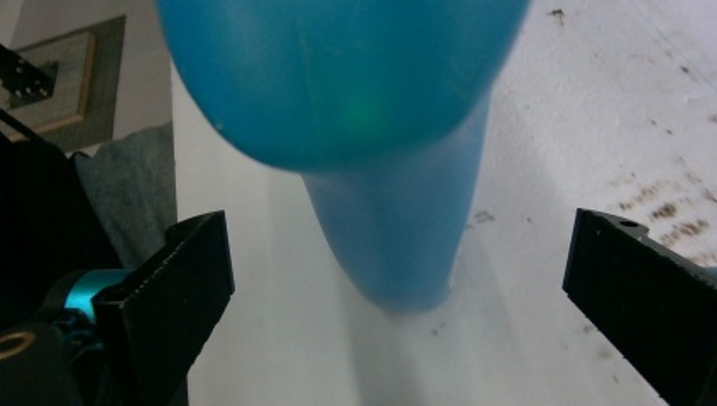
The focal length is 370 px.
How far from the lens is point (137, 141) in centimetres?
35.0

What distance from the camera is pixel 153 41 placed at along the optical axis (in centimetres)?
133.9

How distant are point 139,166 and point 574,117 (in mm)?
340

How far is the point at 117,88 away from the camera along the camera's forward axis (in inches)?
49.78

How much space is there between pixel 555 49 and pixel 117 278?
0.799ft

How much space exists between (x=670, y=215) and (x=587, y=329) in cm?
6.8

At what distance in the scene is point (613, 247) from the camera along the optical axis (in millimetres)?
82

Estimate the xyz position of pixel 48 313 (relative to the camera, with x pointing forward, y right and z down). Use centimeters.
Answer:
(6.5, -5.5, 2.0)

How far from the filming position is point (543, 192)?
0.18m

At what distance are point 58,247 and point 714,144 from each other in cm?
41.1

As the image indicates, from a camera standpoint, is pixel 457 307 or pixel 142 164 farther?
pixel 142 164

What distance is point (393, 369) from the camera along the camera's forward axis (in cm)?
16.2

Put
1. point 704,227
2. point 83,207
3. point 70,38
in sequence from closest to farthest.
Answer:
point 704,227, point 83,207, point 70,38

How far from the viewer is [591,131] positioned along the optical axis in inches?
7.55

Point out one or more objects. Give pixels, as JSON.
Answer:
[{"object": "bottle", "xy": [372, 127]}]

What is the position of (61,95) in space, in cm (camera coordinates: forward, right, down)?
(125.0, -101.6, -36.7)

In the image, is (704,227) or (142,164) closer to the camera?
(704,227)

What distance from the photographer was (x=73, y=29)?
1468 mm
